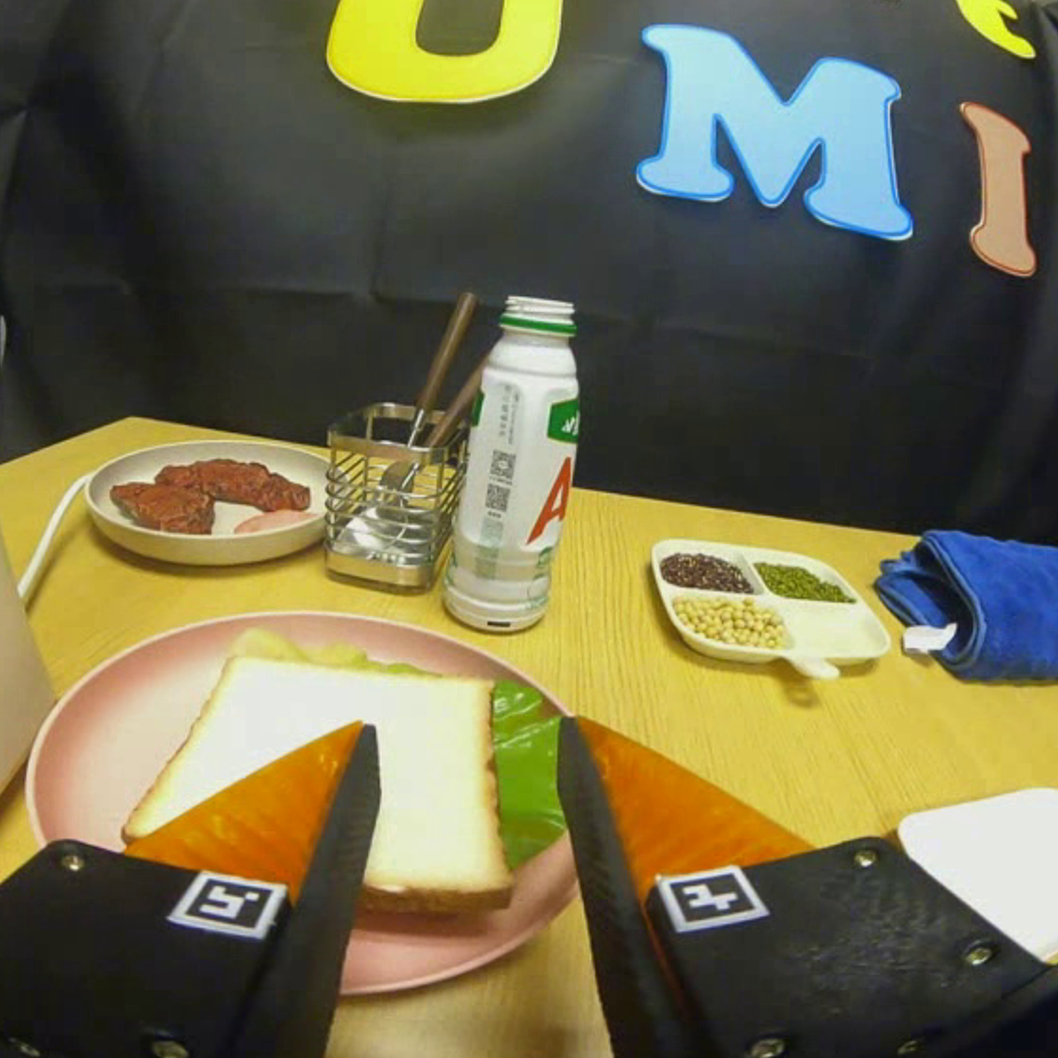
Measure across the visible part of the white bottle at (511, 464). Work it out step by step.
Physical span ≈ 5.8 cm
Edge pixels: (467, 456), (573, 475)
Apparent span = √((573 - 467)² + (475 - 456)²) = 108 px
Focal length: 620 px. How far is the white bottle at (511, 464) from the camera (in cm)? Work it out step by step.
Distance from the camera = focal length · physical span / apparent span = 620 · 5.8 / 108 = 33.3 cm
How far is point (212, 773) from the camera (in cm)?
15.2
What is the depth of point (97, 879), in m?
0.060
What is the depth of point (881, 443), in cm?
66.0
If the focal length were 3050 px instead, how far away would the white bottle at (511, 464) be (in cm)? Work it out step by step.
Distance from the camera = focal length · physical span / apparent span = 3050 · 5.8 / 108 = 163.8 cm
